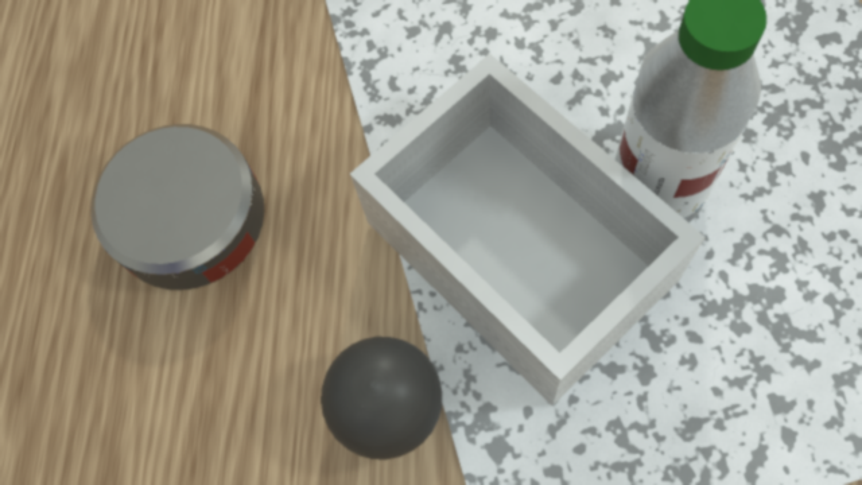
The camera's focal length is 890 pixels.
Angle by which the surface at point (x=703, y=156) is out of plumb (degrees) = 0
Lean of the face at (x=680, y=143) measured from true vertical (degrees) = 0
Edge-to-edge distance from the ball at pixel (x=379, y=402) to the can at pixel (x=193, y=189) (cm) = 8.4
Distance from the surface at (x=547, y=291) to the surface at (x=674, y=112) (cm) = 12.3
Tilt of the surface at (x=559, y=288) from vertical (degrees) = 90
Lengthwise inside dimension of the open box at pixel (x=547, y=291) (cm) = 12.1
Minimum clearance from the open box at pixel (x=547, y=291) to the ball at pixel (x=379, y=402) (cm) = 3.0
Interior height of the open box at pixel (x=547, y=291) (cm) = 5.3
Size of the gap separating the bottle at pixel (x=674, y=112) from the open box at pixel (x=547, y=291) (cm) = 0.6
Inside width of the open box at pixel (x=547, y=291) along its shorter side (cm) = 7.6
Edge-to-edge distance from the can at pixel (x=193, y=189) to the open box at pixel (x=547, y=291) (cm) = 5.7
